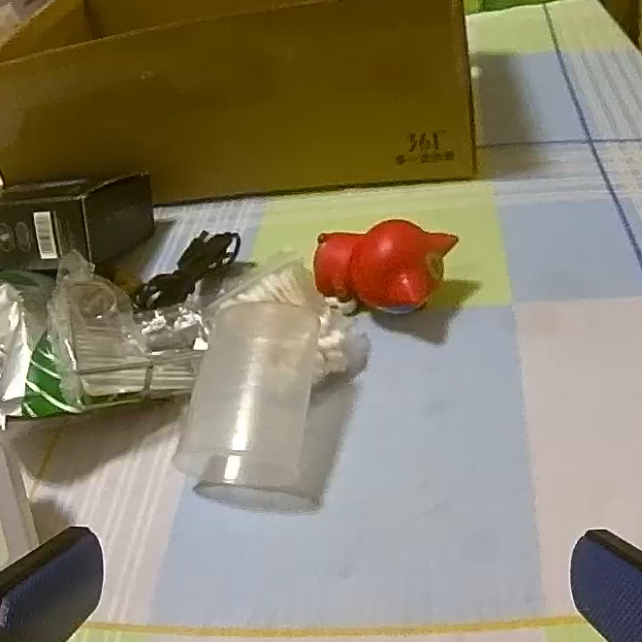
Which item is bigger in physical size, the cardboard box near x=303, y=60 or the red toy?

cardboard box

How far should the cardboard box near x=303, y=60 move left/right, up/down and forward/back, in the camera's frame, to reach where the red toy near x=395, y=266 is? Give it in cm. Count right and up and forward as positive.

[4.7, -13.1, -6.2]

